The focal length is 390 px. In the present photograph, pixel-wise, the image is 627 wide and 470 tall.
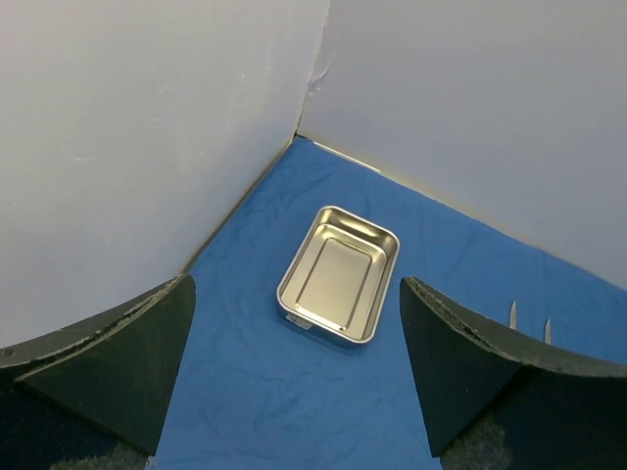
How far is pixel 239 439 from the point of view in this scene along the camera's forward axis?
1.562 feet

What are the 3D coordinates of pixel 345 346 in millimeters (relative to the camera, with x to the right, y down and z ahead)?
(51, 162, 585)

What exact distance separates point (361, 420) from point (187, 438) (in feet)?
0.751

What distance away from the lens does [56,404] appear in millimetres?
69

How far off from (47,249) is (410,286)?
29.8cm

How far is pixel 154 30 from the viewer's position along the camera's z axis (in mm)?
304

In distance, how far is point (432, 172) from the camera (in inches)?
32.94

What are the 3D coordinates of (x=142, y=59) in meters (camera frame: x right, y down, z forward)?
(-0.136, -0.145, 0.307)

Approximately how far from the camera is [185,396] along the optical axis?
491mm

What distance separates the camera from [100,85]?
278mm

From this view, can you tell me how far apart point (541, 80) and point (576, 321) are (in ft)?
1.479

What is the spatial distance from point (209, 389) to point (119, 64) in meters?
0.393

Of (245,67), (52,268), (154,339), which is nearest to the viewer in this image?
(154,339)

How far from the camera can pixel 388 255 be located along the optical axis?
0.702 m

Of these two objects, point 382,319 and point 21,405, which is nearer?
point 21,405

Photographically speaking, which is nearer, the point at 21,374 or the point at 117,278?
the point at 21,374

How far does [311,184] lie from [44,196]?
560 mm

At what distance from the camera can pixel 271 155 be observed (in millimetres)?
797

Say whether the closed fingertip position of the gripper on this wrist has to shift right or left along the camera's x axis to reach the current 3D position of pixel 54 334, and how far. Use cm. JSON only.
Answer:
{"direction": "left", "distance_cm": 5.5}

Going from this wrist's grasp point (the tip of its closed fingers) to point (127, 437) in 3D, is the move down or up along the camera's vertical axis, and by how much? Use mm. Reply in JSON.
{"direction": "down", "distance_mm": 32}

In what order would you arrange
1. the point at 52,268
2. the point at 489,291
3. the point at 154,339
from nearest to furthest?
the point at 154,339
the point at 52,268
the point at 489,291

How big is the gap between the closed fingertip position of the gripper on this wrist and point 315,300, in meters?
0.485

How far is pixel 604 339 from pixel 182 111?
0.826 m

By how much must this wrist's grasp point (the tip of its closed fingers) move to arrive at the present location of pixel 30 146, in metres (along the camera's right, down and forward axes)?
(-0.177, -0.077, 0.097)

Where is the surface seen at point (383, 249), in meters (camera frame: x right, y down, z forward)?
(0.133, 0.018, 0.712)

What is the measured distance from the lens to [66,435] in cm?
7.2

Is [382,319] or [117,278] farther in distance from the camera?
[382,319]
